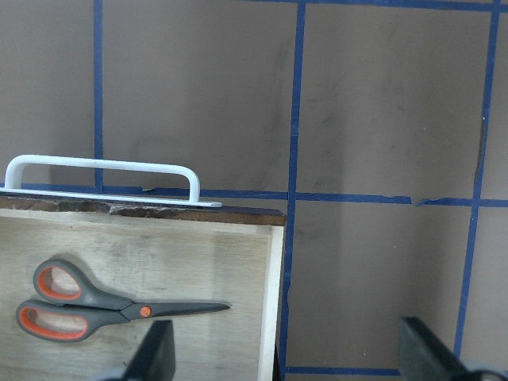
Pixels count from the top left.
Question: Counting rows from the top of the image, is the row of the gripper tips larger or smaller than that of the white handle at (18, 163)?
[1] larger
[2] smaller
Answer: 1

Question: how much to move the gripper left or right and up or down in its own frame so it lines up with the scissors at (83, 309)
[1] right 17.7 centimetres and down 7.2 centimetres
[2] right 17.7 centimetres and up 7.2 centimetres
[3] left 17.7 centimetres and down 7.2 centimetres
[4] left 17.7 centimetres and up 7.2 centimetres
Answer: 3

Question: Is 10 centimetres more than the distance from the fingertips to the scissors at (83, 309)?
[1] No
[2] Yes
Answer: 1

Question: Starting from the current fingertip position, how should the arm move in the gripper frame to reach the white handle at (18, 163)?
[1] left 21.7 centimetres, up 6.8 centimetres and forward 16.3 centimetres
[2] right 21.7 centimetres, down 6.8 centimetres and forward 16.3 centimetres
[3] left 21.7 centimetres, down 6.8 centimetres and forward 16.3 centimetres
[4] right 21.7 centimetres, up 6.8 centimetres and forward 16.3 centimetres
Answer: 1

